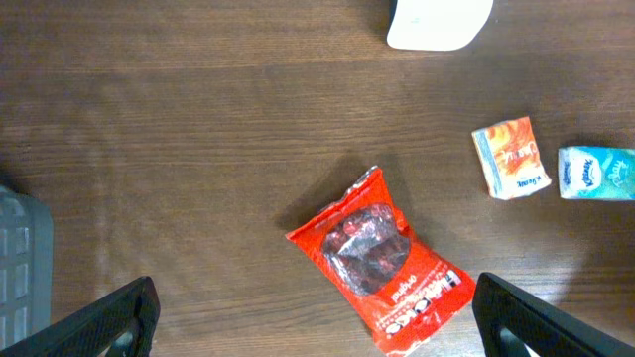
(1) What lateral correction lines the TCP up with the small teal packet at (x=596, y=169), in cm? No need to be exact.
Solution: 29 centimeters right
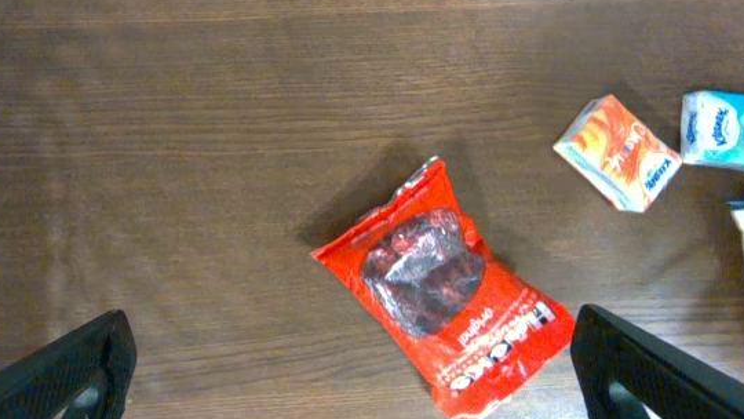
(2) What lateral correction lines the TCP up with the small teal packet at (x=736, y=126), in cm? No need to be exact.
Solution: 28 centimeters right
